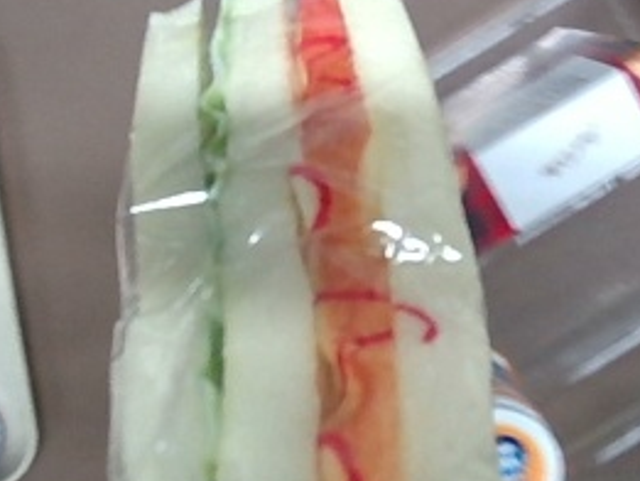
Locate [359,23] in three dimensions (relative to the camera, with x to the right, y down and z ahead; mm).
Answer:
(7, -39, 165)

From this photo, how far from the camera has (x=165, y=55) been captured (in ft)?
0.544

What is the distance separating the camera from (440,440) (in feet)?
0.382

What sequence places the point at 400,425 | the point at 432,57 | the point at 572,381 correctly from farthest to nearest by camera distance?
the point at 572,381
the point at 432,57
the point at 400,425

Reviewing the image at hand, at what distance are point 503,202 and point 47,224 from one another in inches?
10.11

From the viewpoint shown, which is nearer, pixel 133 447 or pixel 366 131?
pixel 133 447

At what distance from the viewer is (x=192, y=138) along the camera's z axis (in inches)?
5.86

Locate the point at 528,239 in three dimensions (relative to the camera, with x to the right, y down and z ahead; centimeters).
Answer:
(11.6, -0.1, 52.0)

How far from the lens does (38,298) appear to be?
0.535 meters

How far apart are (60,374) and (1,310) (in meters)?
0.048

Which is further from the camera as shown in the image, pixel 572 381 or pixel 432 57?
pixel 572 381

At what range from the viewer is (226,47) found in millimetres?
166

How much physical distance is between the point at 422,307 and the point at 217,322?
2.7 cm

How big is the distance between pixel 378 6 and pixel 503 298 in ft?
1.240

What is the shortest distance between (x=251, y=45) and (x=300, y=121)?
0.025 m

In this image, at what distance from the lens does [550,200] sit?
15.91 inches

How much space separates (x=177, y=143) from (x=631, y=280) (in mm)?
426

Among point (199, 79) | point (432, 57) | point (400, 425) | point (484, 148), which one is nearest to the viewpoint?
point (400, 425)

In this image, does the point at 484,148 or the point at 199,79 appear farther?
the point at 484,148

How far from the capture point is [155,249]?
0.137m

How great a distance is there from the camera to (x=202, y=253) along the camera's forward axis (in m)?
0.133

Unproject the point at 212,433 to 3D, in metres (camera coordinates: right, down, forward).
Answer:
(-0.013, 0.023, 0.117)

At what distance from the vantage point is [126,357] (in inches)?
5.06
